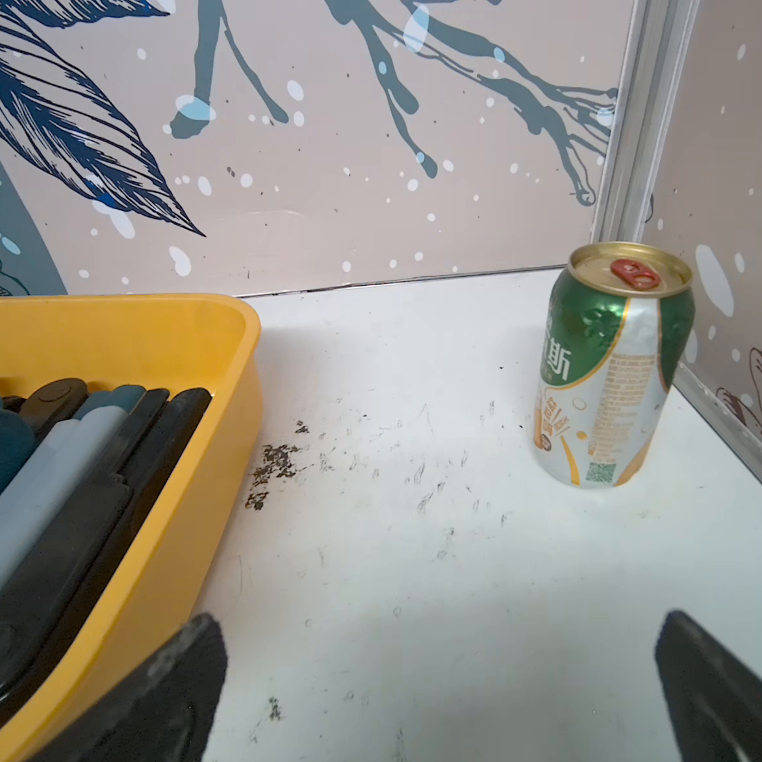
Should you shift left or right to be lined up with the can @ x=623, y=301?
With respect to the fingers, the can is located on the right.
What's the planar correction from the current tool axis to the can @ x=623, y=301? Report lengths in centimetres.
The sideways and vertical offset from the gripper's axis to the can @ x=623, y=301 is 7.4cm right and 3.5cm up.
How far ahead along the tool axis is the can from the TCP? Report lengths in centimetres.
The axial distance from the jaws to the can is 11.6cm.
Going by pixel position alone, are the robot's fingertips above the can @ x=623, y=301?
No.
